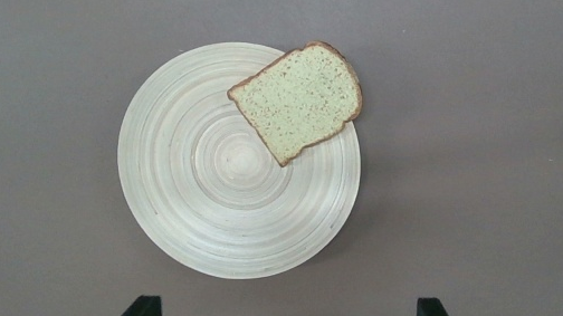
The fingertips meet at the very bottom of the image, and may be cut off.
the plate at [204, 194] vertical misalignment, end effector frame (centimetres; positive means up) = -4
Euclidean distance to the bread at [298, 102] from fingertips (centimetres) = 36
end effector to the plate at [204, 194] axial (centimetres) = 40
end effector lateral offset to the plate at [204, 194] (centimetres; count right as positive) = -14
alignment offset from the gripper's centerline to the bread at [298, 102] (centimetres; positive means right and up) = [-1, 8]
